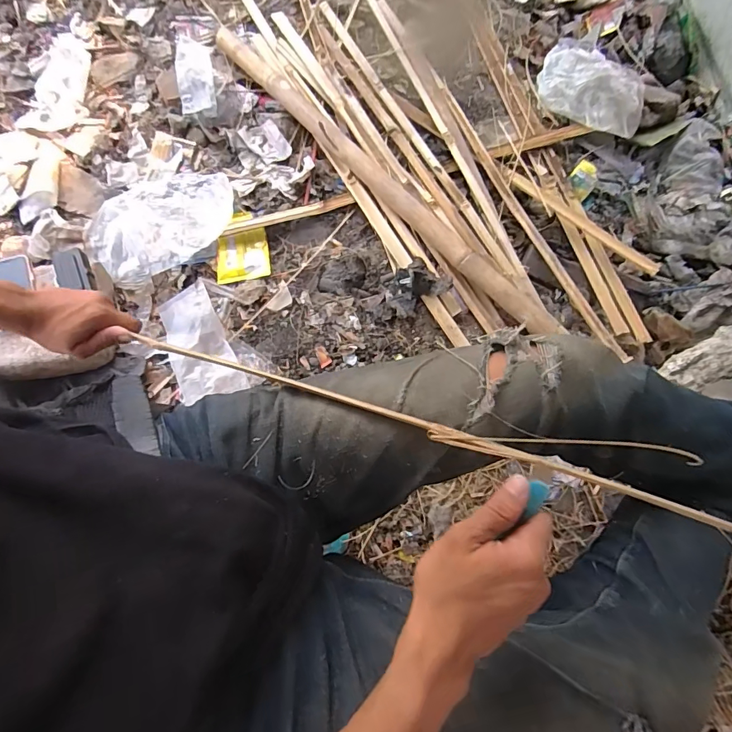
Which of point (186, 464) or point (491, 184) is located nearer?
point (186, 464)

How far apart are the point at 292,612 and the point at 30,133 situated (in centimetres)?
104.3

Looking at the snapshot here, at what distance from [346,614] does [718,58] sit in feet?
4.004

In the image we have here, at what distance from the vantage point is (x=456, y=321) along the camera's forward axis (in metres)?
0.788

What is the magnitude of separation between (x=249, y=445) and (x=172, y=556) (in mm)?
122

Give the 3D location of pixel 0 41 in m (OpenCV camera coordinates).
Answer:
(-0.783, -0.696, 0.925)

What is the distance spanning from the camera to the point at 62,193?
0.850m

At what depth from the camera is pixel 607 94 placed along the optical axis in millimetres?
878

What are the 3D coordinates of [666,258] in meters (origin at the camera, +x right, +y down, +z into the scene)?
(0.579, -0.208, 0.833)

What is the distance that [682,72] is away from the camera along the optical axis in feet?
3.048

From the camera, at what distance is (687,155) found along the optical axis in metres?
0.877

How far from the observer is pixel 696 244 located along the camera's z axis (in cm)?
83.6

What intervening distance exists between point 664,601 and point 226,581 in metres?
0.429

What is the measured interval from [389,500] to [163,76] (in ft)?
3.269

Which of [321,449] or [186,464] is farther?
[321,449]

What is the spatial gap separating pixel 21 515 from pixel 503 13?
4.120 ft

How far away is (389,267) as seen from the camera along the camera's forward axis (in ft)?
2.721

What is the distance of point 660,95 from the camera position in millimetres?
888

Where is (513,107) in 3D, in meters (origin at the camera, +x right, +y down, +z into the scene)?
(0.314, -0.550, 0.918)

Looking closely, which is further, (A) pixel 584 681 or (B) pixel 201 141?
(B) pixel 201 141

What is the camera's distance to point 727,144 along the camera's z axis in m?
0.863
